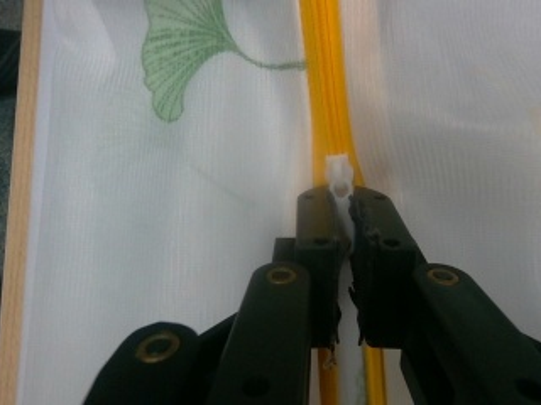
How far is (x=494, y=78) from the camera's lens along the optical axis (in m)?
0.11

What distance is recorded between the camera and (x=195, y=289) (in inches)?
4.19

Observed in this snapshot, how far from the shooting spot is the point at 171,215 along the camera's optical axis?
0.355 ft

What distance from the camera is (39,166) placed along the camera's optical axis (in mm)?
111

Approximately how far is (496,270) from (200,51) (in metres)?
0.11

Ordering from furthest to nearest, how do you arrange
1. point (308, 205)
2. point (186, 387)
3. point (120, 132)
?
point (120, 132)
point (308, 205)
point (186, 387)

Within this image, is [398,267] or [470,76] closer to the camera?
[398,267]

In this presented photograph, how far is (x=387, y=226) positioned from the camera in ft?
0.26

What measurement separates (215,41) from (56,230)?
71 mm

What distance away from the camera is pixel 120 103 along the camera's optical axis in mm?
112

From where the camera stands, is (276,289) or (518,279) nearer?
(276,289)

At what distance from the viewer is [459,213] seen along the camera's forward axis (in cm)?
10.5

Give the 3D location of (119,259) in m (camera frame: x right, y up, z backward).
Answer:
(-0.042, -0.016, -0.107)

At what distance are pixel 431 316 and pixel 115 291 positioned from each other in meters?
0.08

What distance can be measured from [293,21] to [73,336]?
0.11 metres

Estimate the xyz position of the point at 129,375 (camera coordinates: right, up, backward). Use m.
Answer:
(-0.020, -0.025, -0.054)

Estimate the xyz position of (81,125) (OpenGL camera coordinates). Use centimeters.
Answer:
(-5.4, 2.2, -11.0)

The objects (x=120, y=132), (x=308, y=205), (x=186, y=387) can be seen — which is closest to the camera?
(x=186, y=387)

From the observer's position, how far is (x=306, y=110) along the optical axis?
10.6 cm

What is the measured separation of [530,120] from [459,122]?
0.02 m

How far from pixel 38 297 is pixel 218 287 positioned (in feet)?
0.16

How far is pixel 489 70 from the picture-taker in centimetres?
10.7
